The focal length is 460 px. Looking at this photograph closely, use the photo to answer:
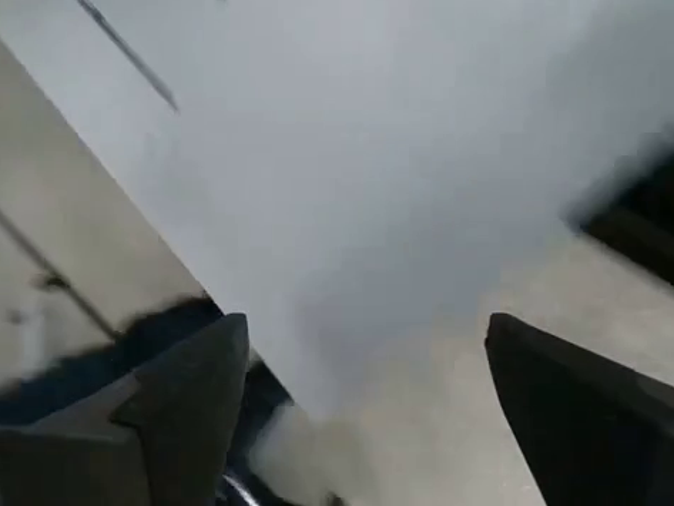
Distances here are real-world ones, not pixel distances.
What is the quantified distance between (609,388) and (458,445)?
3.221ft

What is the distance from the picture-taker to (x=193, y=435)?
0.240ft

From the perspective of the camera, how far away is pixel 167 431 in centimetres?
6.5

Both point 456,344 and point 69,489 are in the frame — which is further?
point 456,344

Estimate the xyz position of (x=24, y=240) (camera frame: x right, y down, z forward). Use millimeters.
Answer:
(-1196, -49, 1719)

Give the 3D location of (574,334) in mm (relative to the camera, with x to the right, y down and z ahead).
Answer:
(424, 145, 830)

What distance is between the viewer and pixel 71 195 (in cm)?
146.7

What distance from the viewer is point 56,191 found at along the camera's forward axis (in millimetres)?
1512

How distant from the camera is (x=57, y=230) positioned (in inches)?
61.96

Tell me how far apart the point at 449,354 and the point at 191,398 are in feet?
2.951

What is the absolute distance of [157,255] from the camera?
130.4 centimetres

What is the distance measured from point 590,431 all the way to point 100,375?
0.785 metres

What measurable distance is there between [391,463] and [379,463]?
0.031 m

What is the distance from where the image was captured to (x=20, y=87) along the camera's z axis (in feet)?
4.811

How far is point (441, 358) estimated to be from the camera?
929mm

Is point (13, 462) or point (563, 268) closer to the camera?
point (13, 462)

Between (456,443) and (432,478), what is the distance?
0.116 meters

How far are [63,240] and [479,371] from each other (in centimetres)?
142.4

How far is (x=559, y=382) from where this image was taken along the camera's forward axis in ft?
0.258

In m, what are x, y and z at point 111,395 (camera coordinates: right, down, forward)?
(-0.033, 0.021, 0.066)

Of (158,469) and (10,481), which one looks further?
(158,469)

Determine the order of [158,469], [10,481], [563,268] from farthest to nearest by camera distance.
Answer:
[563,268] → [158,469] → [10,481]

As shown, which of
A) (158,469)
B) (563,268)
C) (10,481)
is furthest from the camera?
(563,268)
